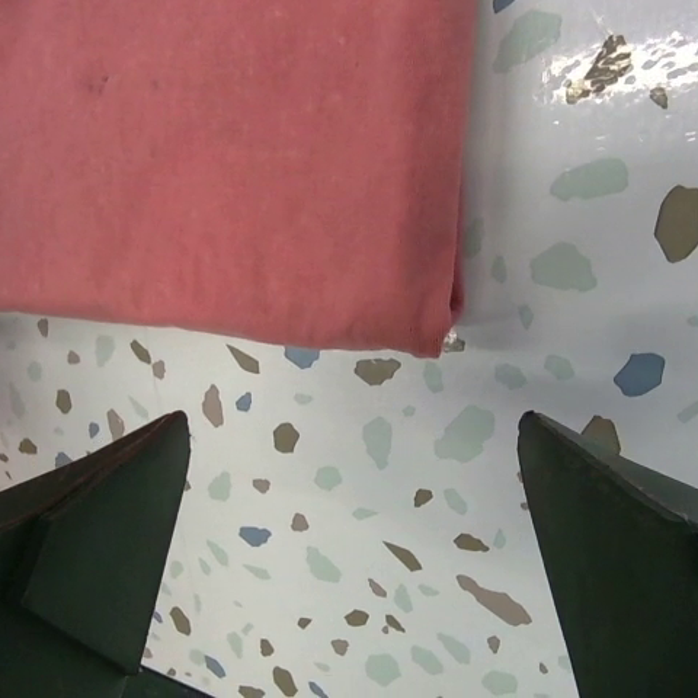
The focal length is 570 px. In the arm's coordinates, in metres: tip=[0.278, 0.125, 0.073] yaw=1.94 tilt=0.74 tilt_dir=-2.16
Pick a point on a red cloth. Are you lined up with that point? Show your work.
Red cloth: at (237, 167)
Going straight down, the gripper lands at: (437, 363)
Gap right in the image ≈ -0.067 m
Gap up in the image ≈ 0.067 m
Image right, in the arm's axes = (cos(yaw), sin(yaw)) = (cos(1.94), sin(1.94)) = (-0.361, 0.933)
Image up, in the arm's axes = (-sin(yaw), cos(yaw)) = (-0.933, -0.361)
Move = gap right × image right + gap up × image up = -0.067 × (-0.361, 0.933) + 0.067 × (-0.933, -0.361) = (-0.038, -0.087) m
Target = tip + move = (0.278, 0.125) + (-0.038, -0.087) = (0.240, 0.038) m
Length of the move = √((-0.038)² + (-0.087)²) = 0.095 m
Lined up (within 0.02 m)? 0.095 ≥ 0.02, so no
